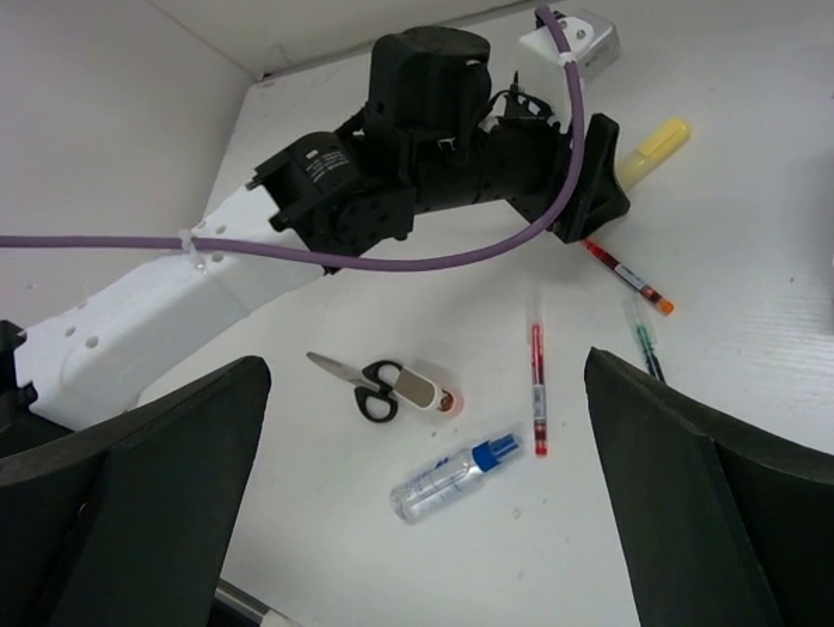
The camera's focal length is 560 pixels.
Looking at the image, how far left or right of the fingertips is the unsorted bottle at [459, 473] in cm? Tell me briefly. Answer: 1.8 centimeters to the right or so.
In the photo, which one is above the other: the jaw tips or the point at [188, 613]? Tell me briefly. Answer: The jaw tips appear above the point at [188, 613] in the photo.
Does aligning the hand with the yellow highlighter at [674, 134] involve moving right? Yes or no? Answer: yes
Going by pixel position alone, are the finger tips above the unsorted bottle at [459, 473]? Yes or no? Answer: Yes.
